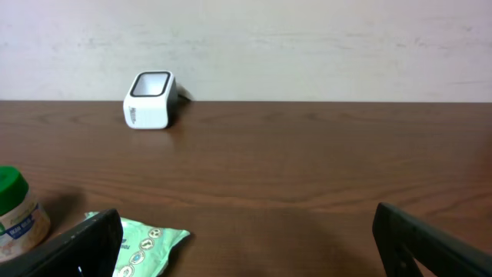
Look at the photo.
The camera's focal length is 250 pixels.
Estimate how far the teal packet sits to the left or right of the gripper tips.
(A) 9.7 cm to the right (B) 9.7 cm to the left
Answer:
(B) 9.7 cm to the left
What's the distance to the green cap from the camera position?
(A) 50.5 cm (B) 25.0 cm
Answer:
(B) 25.0 cm
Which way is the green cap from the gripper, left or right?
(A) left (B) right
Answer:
(A) left
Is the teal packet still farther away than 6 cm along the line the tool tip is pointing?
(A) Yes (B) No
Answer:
(A) Yes
